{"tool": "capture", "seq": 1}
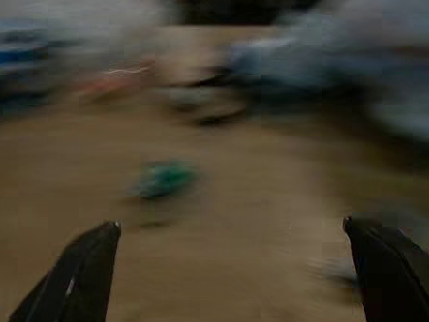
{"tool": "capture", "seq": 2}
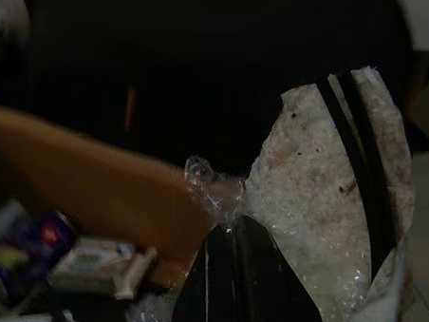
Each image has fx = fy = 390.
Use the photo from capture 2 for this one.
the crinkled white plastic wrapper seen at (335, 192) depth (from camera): 11.3cm
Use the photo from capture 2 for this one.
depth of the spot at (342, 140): 11.9cm
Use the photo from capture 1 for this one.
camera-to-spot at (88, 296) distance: 7.9cm
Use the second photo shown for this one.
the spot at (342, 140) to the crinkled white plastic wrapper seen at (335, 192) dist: 1.7cm
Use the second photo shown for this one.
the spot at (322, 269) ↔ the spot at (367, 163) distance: 3.3cm
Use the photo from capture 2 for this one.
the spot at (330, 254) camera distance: 10.6cm
